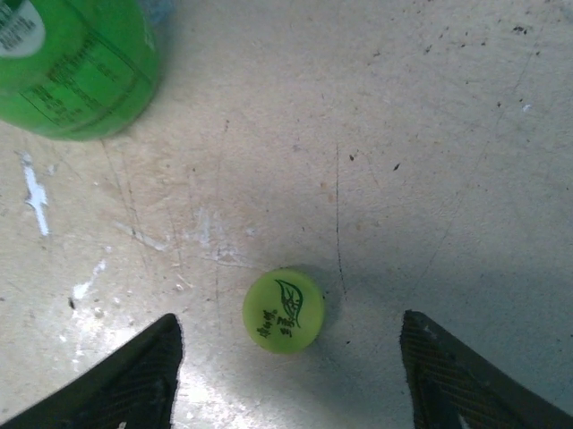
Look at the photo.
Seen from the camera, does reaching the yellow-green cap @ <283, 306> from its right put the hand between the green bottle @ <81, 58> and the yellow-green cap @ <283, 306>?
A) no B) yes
A)
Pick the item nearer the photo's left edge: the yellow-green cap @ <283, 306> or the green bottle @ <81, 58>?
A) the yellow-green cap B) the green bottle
B)
